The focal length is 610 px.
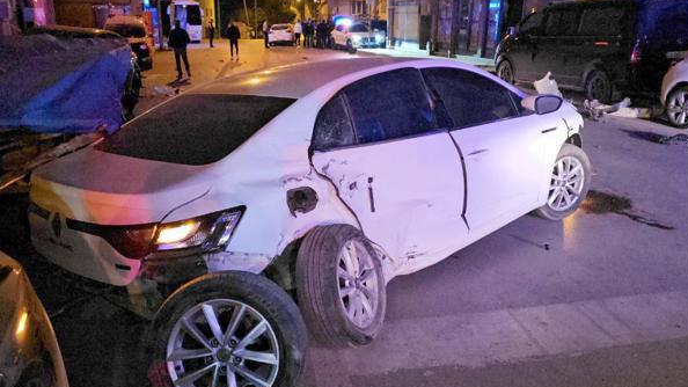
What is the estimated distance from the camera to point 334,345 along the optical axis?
3257 millimetres

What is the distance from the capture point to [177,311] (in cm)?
285

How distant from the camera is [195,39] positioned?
42.0m

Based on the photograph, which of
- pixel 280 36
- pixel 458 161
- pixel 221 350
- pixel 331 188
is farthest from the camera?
pixel 280 36

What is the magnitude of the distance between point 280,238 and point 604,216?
404 cm

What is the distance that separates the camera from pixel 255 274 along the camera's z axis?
3.04 meters

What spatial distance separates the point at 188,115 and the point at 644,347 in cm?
315

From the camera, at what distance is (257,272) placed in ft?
10.4

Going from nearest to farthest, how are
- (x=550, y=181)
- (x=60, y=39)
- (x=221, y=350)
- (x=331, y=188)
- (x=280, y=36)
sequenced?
(x=221, y=350), (x=331, y=188), (x=550, y=181), (x=60, y=39), (x=280, y=36)

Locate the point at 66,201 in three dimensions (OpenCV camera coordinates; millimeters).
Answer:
(-1453, 40, 3166)

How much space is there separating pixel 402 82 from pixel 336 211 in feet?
3.95

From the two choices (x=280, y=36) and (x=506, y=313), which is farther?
(x=280, y=36)

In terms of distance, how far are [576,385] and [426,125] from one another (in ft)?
6.06

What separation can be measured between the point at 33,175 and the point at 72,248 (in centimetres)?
68

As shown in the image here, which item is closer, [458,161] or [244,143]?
[244,143]

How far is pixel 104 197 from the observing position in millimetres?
3020

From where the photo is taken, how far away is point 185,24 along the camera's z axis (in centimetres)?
4114

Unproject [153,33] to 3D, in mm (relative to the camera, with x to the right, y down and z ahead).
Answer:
(-12947, -10887, 41467)

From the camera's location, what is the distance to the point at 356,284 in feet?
11.4

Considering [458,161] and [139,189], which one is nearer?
[139,189]

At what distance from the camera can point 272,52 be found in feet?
111

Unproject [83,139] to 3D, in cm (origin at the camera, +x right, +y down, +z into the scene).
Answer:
(-226, -47, 526)

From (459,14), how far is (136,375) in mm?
26418
